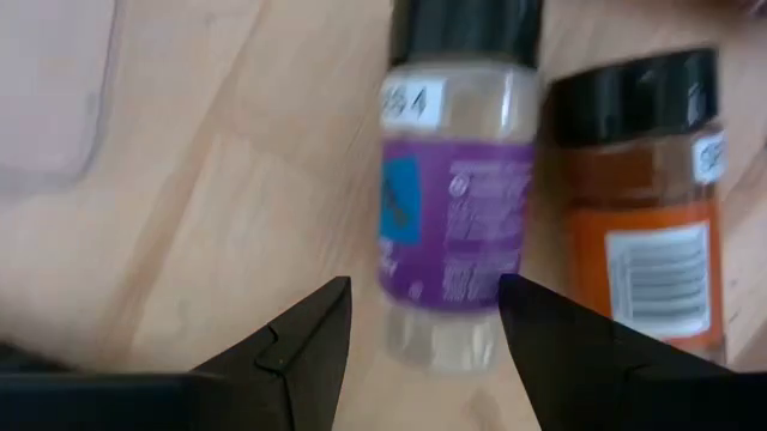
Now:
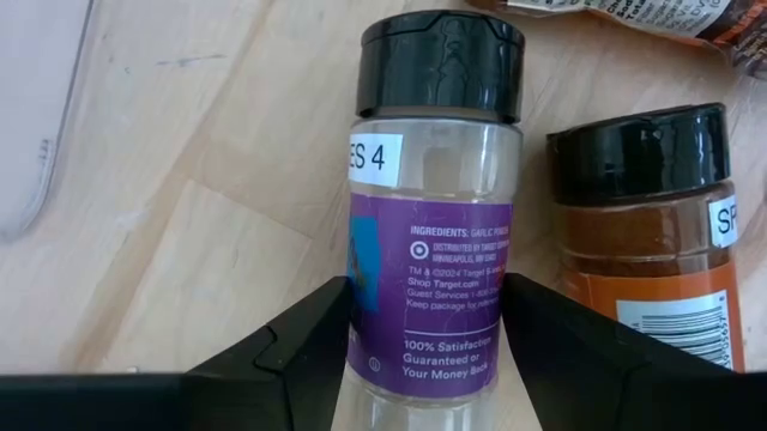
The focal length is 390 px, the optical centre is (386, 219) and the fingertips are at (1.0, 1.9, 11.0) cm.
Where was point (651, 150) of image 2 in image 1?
[645, 93]
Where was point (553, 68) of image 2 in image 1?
[559, 14]
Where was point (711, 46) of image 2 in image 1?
out of view
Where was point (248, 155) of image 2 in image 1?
[271, 108]
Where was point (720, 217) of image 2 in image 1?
[706, 154]
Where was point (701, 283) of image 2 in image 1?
[685, 214]
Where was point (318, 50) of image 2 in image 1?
[333, 10]
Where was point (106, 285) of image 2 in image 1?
[148, 232]
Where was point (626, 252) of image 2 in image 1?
[620, 188]
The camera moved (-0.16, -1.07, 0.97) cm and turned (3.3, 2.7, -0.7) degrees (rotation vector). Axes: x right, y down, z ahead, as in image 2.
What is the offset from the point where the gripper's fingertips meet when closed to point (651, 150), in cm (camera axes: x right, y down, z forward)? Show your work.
In image 1: (645, 93)
Lens distortion: small
Corrected for the turn = (645, 93) rotated by (-3.3, -2.7, 0.7) degrees = (617, 124)
Disparity in x = 617 - 651 = -34 px
Pixels from centre = 617 - 386 = 231 px
Depth = (focal length × move right - pixels from centre × move ahead) / disparity = (390 × (-0.16) - 231 × 0.97) / (-34) = (-62.4 - 224.07) / (-34) = -286.47 / (-34) = 8.4 cm
Right of the camera = (x - centre x) × depth / focal length = (651 - 386) × 8.4 / 390 = 5.7 cm
Down from the camera = (y - centre y) × depth / focal length = (150 - 219) × 8.4 / 390 = -1.5 cm
From the fingertips = (right, down, depth) - fingertips = (5.7, -1.5, 8.4) - (1.0, 1.9, 11.0) = (4.7, -3.4, -2.6) cm
Would closing now pinch that exact spot? no
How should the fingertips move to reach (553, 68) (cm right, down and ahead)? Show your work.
In image 1: (559, 14)
Lens distortion: small
Corrected for the turn = (559, 14) rotated by (-3.3, -2.7, 0.7) degrees = (535, 47)
Disparity in y = 47 - 68 = -21 px
Pixels from centre = 47 - 219 = -172 px
Depth = (focal length × move down - pixels from centre × move ahead) / disparity = (390 × (-1.07) - (-172) × 0.97) / (-21) = (-417.3 - (-166.84)) / (-21) = -250.46 / (-21) = 11.9 cm
Right of the camera = (x - centre x) × depth / focal length = (553 - 386) × 11.9 / 390 = 5.1 cm
Down from the camera = (y - centre y) × depth / focal length = (68 - 219) × 11.9 / 390 = -4.6 cm
From the fingertips = (right, down, depth) - fingertips = (5.1, -4.6, 11.9) - (1.0, 1.9, 11.0) = (4.1, -6.5, 0.9) cm
Would closing now pinch that exact spot? no
